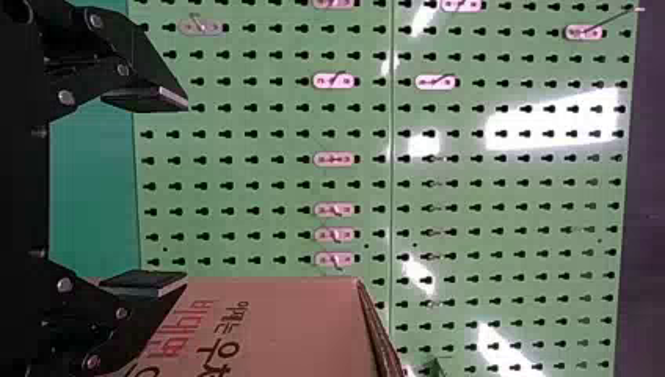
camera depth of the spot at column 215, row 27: 68.3 cm.
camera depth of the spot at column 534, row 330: 79.9 cm.
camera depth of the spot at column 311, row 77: 70.1 cm.
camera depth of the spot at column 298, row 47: 69.4 cm.
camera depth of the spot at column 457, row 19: 71.0 cm.
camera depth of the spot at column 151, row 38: 67.9 cm.
